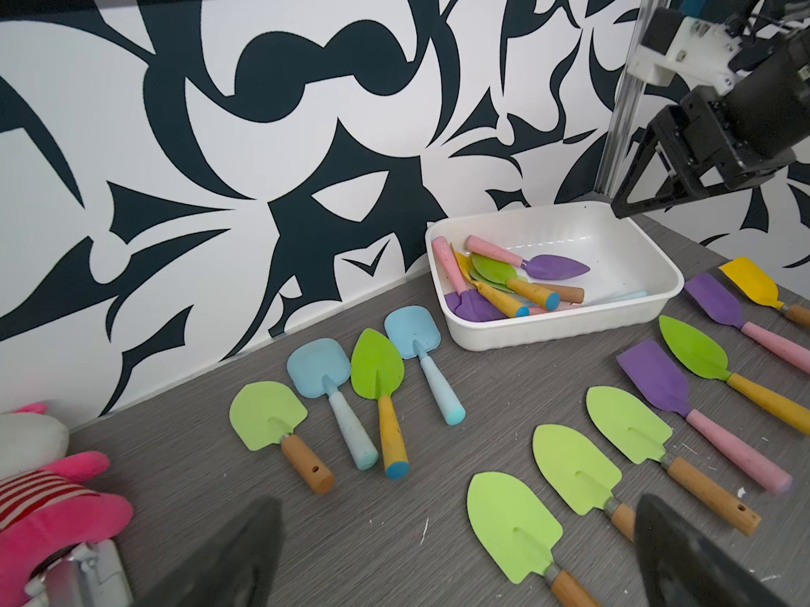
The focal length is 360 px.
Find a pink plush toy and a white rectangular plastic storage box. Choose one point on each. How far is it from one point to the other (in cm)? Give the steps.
Pink plush toy: at (32, 513), depth ~ 30.7 cm
White rectangular plastic storage box: at (578, 231), depth ~ 67.7 cm
Offset across the image ~ 66.3 cm
Depth offset = 67.7 - 30.7 = 37.0 cm
Straight-line distance = sqrt(offset across the image**2 + depth offset**2) = sqrt(66.3**2 + 37.0**2) = 75.9 cm
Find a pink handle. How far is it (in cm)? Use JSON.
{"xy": [766, 472], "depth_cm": 37.2}
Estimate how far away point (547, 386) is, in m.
0.479
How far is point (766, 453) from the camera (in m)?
0.415
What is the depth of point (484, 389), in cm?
47.6
